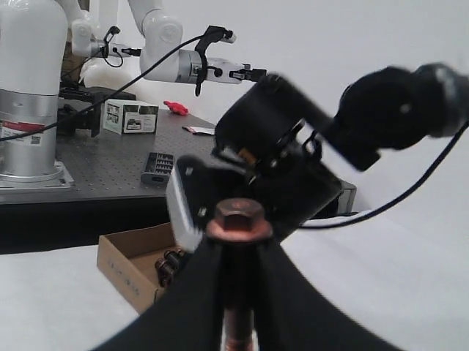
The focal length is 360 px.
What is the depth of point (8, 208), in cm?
53.9
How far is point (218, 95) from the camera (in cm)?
157.6
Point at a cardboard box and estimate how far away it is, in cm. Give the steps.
Location: (124, 116)
Opposite edges: (129, 133), (131, 101)
Span in pixels = sqrt((131 - 129)**2 + (133 - 101)**2) = 32 px
Actual span ~ 9.9 cm
Distance = focal length * actual span / span in pixels = 360 * 9.9 / 32 = 111.4 cm
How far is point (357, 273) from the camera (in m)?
0.635
